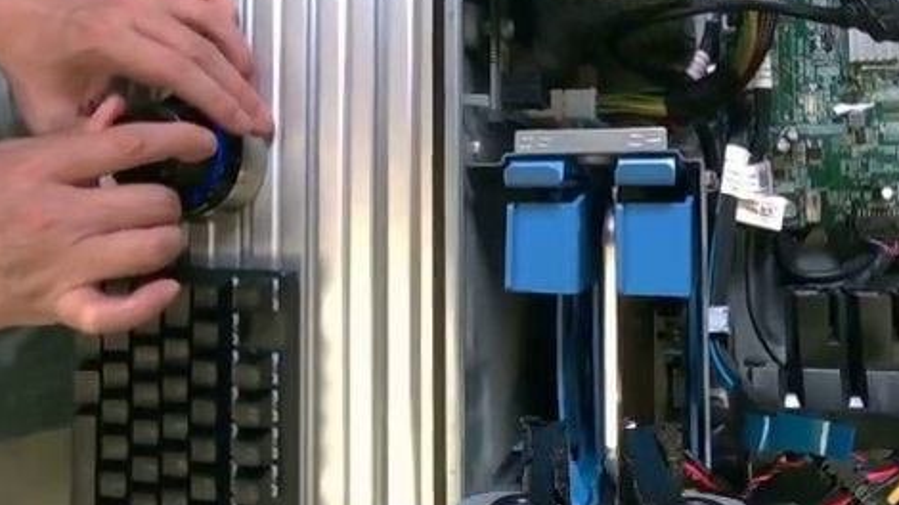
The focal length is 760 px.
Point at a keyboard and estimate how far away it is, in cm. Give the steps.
Pixel: (184, 450)
Opposite edges: (75, 441), (295, 441)
Span in pixels = 295 − 75 = 220 px
Real span ≈ 12.1 cm
Depth = focal length × real span ÷ span in pixels = 760 × 12.1 ÷ 220 = 41.8 cm
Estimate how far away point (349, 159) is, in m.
0.413
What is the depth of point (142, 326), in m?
0.394
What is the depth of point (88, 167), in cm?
34.2
